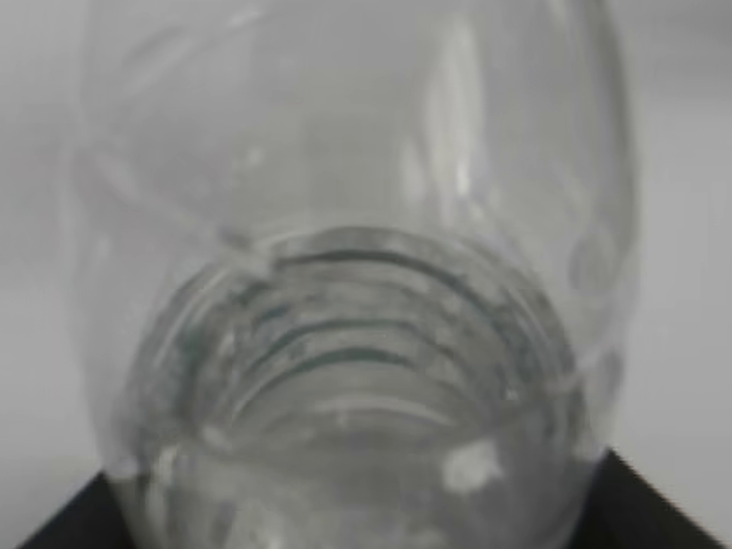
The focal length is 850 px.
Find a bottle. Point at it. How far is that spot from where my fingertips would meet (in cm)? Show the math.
Where the fingertips would meet: pixel (362, 484), depth ≈ 12.0 cm
Bottle: pixel (352, 217), depth ≈ 25.3 cm
Forward = object depth - fingertip depth = 25.3 - 12.0 = 13.3 cm
Right of the fingertips ≈ 0.0 cm
Down from the fingertips ≈ -4.0 cm
Total distance = sqrt(forward^2 + right^2 + down^2) = sqrt(13.3^2 + 0.0^2 + (-4.0)^2) = 13.9 cm
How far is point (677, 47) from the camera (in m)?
0.31
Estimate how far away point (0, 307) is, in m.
0.22
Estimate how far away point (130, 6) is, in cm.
34.9
